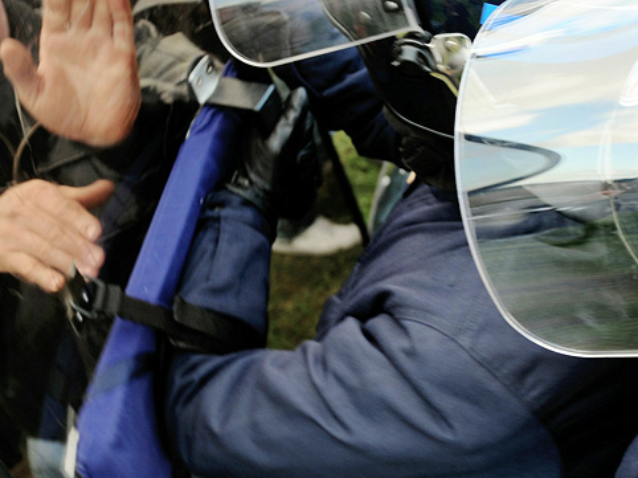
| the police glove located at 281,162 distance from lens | 41.3 inches |
